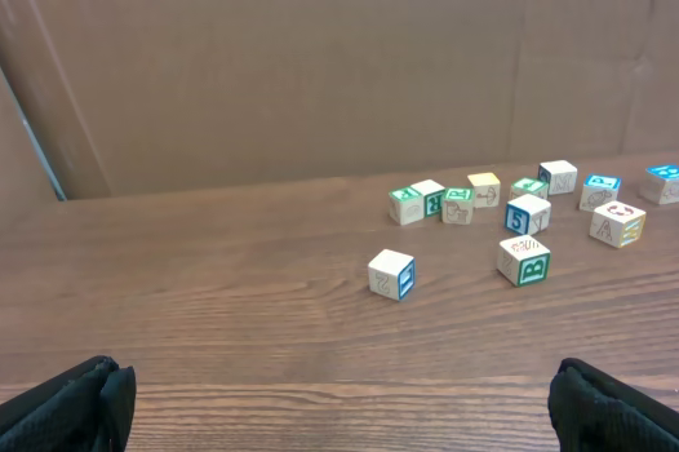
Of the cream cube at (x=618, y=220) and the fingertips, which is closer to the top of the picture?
The cream cube at (x=618, y=220).
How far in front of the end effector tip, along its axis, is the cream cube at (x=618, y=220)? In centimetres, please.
Approx. 27.9 cm.
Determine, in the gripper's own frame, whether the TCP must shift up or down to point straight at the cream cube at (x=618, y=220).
Down.
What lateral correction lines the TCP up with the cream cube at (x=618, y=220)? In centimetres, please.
Right 26.9 cm.
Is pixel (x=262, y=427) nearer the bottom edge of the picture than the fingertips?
Yes.
